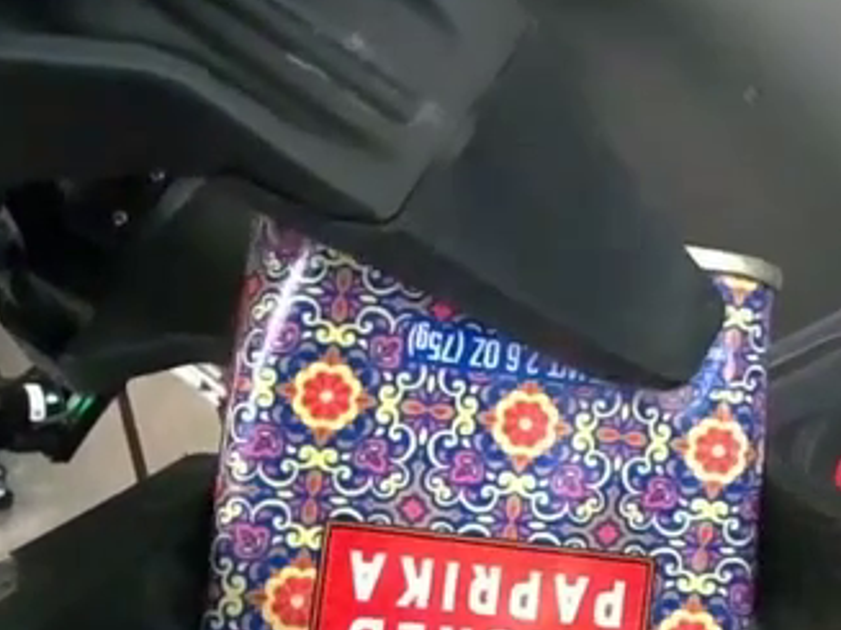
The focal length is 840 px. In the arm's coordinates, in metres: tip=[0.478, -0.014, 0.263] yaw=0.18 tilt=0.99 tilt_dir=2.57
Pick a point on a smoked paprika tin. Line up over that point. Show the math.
Smoked paprika tin: at (482, 551)
Going straight down, the gripper lands at: (481, 487)
Error right in the image ≈ 0.013 m
Error up in the image ≈ -0.008 m
Image right, in the arm's axes = (cos(yaw), sin(yaw)) = (cos(0.18), sin(0.18)) = (0.984, 0.179)
Image up, in the arm's axes = (-sin(yaw), cos(yaw)) = (-0.179, 0.984)
Move = error right * image right + error up * image up = 0.013 * (0.984, 0.179) + (-0.008) * (-0.179, 0.984) = (0.014, -0.006) m
Target = tip + move = (0.478, -0.014) + (0.014, -0.006) = (0.492, -0.020) m
Length of the move = sqrt(0.014^2 + (-0.006)^2) = 0.015 m
Lined up before moving (within 0.02 m)? 0.015 < 0.02, so yes
